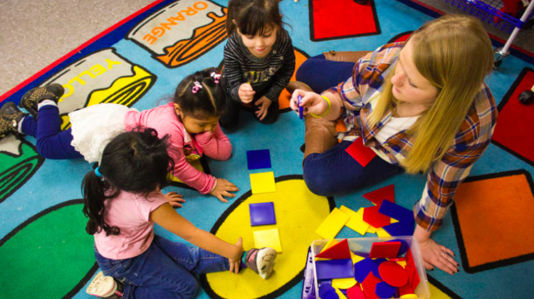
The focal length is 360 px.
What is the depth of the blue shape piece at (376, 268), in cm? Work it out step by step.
Edges: (380, 258), (380, 278)
Physical span ≈ 6.1 cm
Span in the image = 278 − 258 = 20 px
Depth = focal length × physical span / span in the image = 360 × 6.1 / 20 = 109.8 cm
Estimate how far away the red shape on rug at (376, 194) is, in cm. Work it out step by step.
Edges: (362, 196), (394, 190)
Physical span ≈ 11.8 cm
Span in the image = √((394 − 362)² + (196 − 190)²) = 33 px
Depth = focal length × physical span / span in the image = 360 × 11.8 / 33 = 128.7 cm
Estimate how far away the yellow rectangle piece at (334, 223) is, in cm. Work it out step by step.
Edges: (343, 211), (321, 237)
Physical span ≈ 11.7 cm
Span in the image = √((343 − 321)² + (237 − 211)²) = 34 px
Depth = focal length × physical span / span in the image = 360 × 11.7 / 34 = 123.9 cm
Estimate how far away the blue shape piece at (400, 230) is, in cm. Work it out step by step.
Edges: (383, 229), (414, 229)
Physical span ≈ 10.4 cm
Span in the image = 414 − 383 = 31 px
Depth = focal length × physical span / span in the image = 360 × 10.4 / 31 = 120.8 cm
